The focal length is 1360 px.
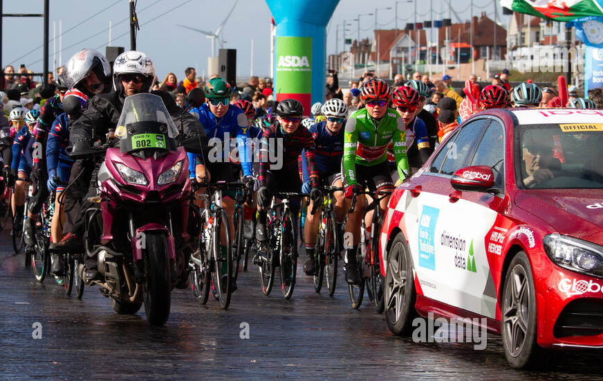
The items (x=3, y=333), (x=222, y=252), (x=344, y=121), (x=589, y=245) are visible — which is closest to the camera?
(x=589, y=245)

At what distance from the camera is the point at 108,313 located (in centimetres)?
1139

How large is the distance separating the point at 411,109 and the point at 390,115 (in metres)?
1.48

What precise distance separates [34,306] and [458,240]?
14.2 ft

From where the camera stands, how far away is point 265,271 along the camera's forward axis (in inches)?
534

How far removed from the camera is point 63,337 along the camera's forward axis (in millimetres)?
9701

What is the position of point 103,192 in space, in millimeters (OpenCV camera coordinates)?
(-1538, 14, 10485)

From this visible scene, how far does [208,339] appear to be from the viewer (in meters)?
9.81

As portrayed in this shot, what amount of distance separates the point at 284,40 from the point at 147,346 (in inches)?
792

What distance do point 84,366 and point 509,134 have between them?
3.18 m

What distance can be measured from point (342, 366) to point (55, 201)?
4847 mm

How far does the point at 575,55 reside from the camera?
141 feet

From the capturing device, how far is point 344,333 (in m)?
10.4

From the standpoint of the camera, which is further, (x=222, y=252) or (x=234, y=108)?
(x=234, y=108)

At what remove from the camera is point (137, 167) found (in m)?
10.2

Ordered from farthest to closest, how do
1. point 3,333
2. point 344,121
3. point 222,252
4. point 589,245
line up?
point 344,121 → point 222,252 → point 3,333 → point 589,245

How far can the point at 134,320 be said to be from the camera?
35.8 feet

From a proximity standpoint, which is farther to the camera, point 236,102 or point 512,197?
point 236,102

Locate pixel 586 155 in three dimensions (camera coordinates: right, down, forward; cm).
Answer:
(186, -23, 894)

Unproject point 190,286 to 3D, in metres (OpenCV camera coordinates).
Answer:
(-1.15, 0.99, 14.06)

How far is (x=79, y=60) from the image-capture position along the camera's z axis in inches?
489

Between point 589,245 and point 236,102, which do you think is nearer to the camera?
point 589,245

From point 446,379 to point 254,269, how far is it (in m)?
8.58
